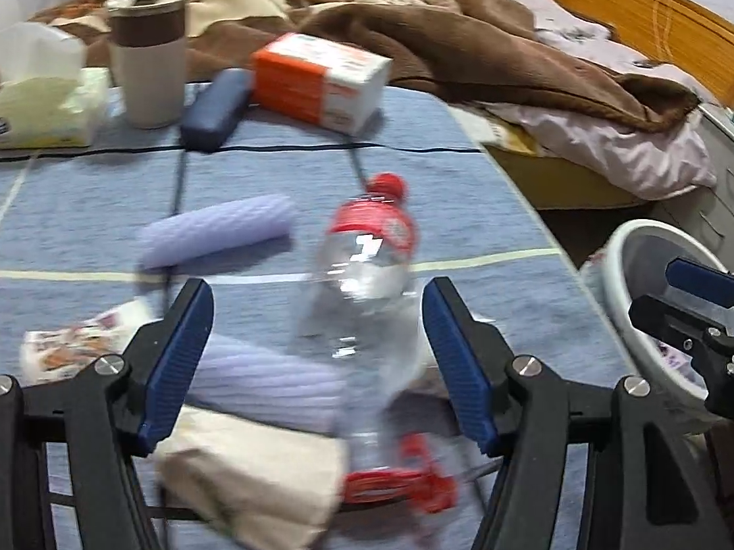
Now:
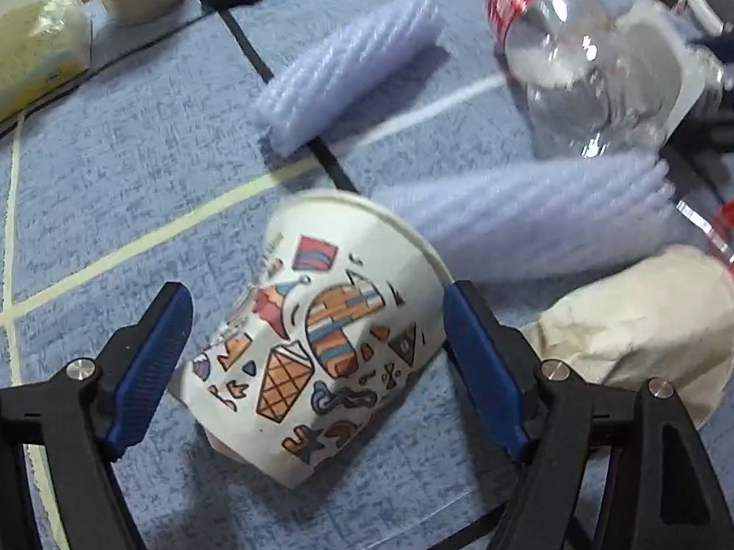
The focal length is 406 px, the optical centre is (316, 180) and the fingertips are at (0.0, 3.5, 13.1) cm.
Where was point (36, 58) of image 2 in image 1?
[58, 123]
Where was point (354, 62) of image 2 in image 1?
[205, 230]
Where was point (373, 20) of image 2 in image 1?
[242, 205]
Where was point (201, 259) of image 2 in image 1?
[77, 299]
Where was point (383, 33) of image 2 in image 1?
[237, 218]
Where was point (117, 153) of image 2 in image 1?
[72, 217]
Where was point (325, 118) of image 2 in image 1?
[178, 257]
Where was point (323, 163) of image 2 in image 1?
[166, 282]
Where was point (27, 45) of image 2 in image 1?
[55, 112]
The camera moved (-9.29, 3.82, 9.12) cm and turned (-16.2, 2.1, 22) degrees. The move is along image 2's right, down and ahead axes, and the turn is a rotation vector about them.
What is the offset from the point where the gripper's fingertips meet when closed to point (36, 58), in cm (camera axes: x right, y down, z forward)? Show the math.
Match in image 1: (58, 123)
Lens distortion: too large to triangulate
Estimated depth ≈ 21.8 cm
Right of the camera ≈ -19.0 cm
Down from the camera ≈ -8.3 cm
From the fingertips = (right, down, depth) - fingertips = (-19.0, -8.3, 21.8) - (0.0, 3.5, 13.1) = (-19.0, -11.8, 8.7) cm
Would closing now pinch that exact spot? no
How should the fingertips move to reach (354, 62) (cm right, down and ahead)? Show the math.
Match in image 1: (205, 230)
Lens distortion: small
With the camera's turn undone = (205, 230) rotated by (16.2, -2.1, -22) degrees = (195, 158)
Parallax in x = 195 - 354 = -159 px
Pixels from centre = 195 - 316 = -121 px
Depth = (focal length × move right - pixels from centre × move ahead) / parallax = (406 × (-9.29) - (-121) × 9.12) / (-159) = (-3771.74 - (-1103.52)) / (-159) = -2668.22 / (-159) = 16.8 cm
Right of the camera = (x - centre x) × depth / focal length = (354 - 316) × 16.8 / 406 = 1.6 cm
Down from the camera = (y - centre y) × depth / focal length = (62 - 180) × 16.8 / 406 = -4.9 cm
From the fingertips = (right, down, depth) - fingertips = (1.6, -4.9, 16.8) - (0.0, 3.5, 13.1) = (1.6, -8.4, 3.7) cm
Would closing now pinch that exact spot? no
